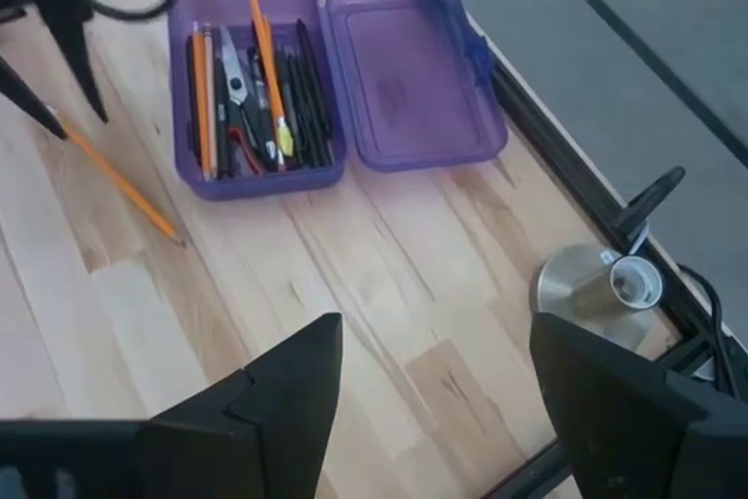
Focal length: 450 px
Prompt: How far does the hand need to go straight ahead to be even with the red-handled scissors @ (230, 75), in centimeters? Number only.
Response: 35.9

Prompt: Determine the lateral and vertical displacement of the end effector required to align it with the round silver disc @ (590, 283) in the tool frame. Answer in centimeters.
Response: right 13.8, down 8.9

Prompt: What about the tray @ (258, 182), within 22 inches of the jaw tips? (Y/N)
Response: Y

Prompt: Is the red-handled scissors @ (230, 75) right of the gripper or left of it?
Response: left

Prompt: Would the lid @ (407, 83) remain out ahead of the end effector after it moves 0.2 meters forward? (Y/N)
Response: Y

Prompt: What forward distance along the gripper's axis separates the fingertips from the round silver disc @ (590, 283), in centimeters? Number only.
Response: 21.9

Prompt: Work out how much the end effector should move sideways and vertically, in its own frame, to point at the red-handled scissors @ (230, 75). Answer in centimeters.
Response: left 16.8, up 6.2

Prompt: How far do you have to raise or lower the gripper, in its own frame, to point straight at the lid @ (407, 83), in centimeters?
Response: up 5.4

